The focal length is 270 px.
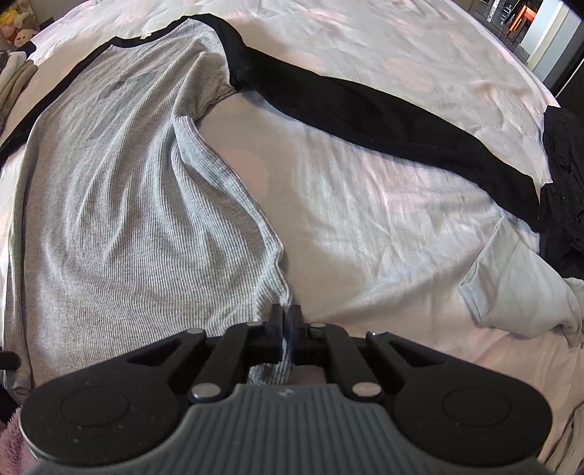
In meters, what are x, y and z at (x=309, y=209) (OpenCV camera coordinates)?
(0.017, -0.028, 0.211)

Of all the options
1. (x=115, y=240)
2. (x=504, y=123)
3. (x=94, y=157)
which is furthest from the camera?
(x=504, y=123)

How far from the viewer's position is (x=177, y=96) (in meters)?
0.24

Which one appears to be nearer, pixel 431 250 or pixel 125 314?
pixel 125 314

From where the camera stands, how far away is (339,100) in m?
0.24

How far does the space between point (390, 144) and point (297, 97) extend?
99 millimetres

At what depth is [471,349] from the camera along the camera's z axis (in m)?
0.17

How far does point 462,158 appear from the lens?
0.738 ft

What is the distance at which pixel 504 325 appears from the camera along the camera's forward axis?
169 millimetres

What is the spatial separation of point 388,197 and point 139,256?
20.9 centimetres

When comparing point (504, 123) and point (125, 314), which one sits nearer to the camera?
point (125, 314)

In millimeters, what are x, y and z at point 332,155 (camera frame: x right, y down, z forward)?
(39, -78, 228)

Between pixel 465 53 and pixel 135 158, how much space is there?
0.56 meters

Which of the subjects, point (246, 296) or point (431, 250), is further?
point (431, 250)

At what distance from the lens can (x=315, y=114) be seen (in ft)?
0.77

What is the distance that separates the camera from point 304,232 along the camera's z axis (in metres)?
0.20

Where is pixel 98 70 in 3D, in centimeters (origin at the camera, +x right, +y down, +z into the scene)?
(-29.5, -27.3, 28.2)

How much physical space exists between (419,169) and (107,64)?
1.515 feet

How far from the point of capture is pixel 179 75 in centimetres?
26.5

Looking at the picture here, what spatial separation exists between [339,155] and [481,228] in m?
0.15

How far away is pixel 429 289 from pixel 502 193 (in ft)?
0.48

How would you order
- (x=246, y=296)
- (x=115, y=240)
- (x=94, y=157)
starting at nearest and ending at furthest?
(x=246, y=296), (x=115, y=240), (x=94, y=157)

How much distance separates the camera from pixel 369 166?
22.7 centimetres
